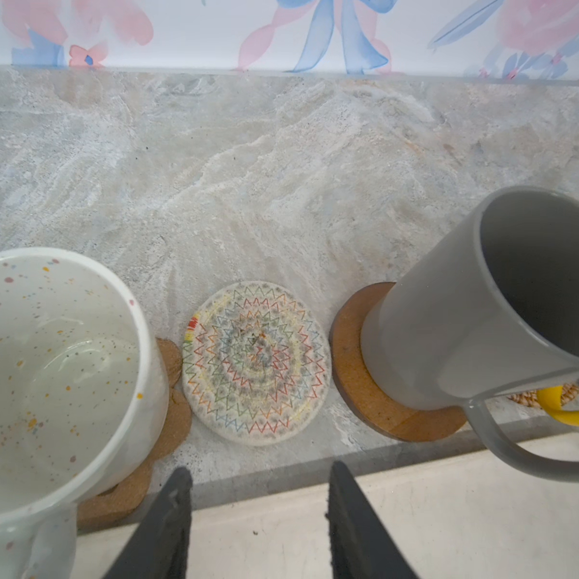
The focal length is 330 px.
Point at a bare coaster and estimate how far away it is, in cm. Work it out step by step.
Position in the image: (255, 363)
Endpoints: (183, 363), (328, 363)
Span in the image = 328 − 183 = 145 px
Actual span ≈ 9.9 cm
Depth = focal length × actual span ÷ span in the image = 330 × 9.9 ÷ 145 = 22.5 cm
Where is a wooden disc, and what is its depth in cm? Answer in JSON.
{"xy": [350, 361], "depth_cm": 22.6}
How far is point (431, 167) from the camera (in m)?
0.334
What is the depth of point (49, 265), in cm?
13.5
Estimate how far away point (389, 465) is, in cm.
21.3
